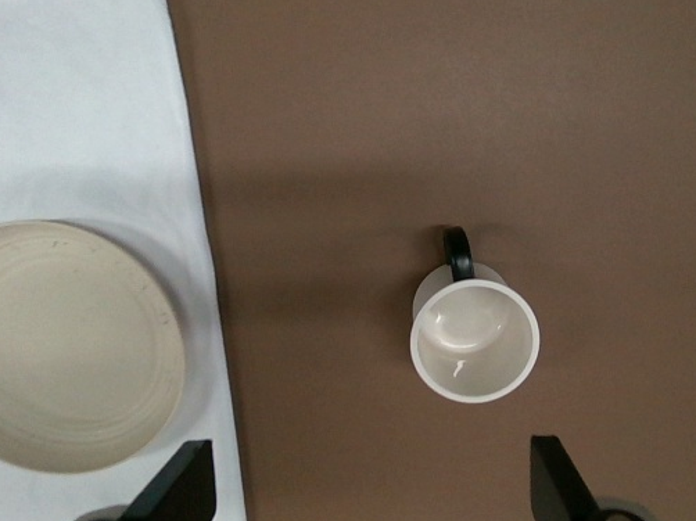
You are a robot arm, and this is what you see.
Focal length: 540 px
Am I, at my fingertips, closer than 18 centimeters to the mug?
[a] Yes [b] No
[b] No
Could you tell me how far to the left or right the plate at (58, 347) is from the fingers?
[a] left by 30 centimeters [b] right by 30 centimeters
[a] left by 30 centimeters
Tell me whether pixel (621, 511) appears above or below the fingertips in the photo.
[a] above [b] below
[b] below
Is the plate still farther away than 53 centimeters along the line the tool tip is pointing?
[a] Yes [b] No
[b] No
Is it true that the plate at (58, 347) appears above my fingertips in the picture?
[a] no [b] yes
[b] yes
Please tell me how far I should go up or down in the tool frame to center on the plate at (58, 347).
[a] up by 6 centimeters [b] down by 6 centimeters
[b] down by 6 centimeters
